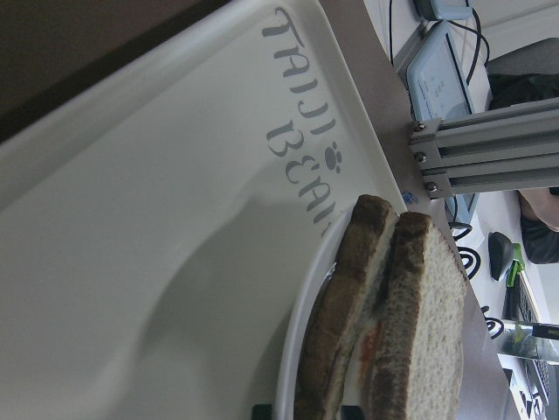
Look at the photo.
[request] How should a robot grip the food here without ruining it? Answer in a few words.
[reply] Gently, without squashing the bread
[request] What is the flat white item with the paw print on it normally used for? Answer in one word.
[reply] Serving
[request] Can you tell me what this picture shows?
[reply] A sandwich of brown-crusted bread sits on a white dish beside a white tray marked with grey lettering and a paw print, with a metal frame and a cluttered work area behind.
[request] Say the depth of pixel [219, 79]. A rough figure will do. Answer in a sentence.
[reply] The picture puts pixel [219, 79] at a depth of 197 mm.
